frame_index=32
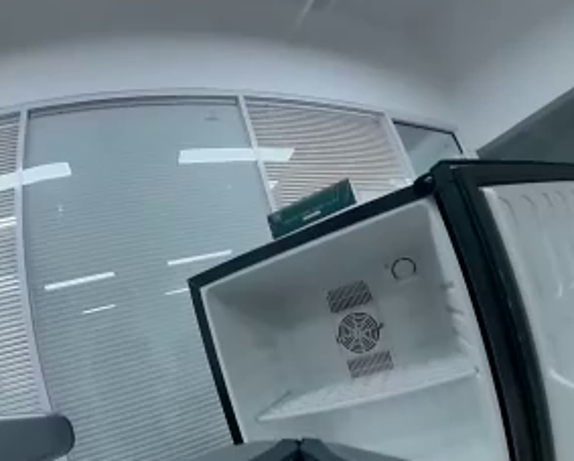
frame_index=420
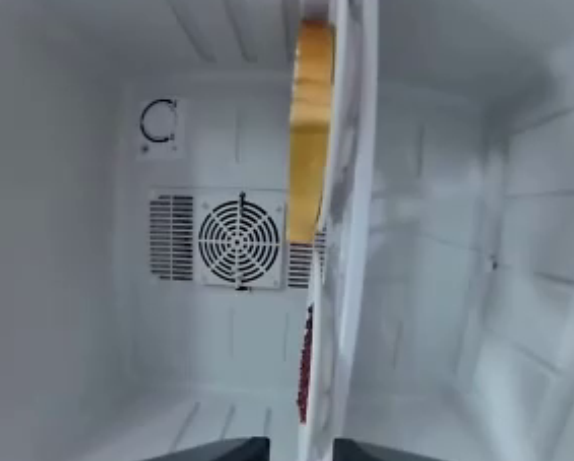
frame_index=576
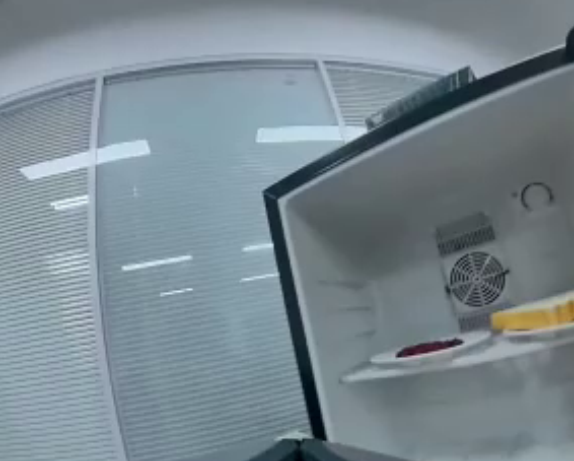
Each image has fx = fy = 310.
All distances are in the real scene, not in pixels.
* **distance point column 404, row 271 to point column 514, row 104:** 0.3 m
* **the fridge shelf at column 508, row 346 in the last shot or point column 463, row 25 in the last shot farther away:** point column 463, row 25 in the last shot
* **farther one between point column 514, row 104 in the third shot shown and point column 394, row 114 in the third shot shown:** point column 394, row 114 in the third shot shown
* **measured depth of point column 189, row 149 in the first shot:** 1.5 m
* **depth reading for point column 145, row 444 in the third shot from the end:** 0.9 m
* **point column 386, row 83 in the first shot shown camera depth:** 2.4 m
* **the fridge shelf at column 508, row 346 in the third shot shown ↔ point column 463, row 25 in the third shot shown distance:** 2.9 m
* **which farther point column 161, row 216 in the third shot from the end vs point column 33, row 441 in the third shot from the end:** point column 161, row 216 in the third shot from the end
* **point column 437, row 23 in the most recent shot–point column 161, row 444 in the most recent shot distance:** 3.1 m
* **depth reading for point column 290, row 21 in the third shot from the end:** 2.3 m
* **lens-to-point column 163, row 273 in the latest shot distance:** 1.1 m
